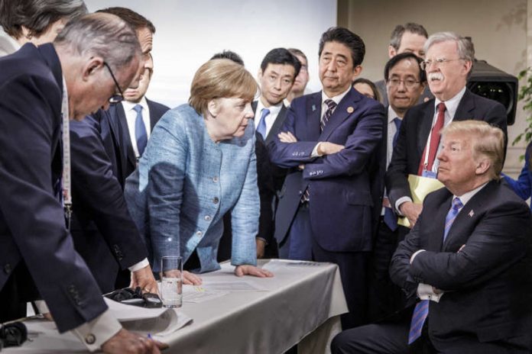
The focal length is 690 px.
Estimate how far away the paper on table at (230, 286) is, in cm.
225.8
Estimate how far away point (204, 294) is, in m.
2.10
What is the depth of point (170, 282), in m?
1.90
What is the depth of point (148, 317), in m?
1.58
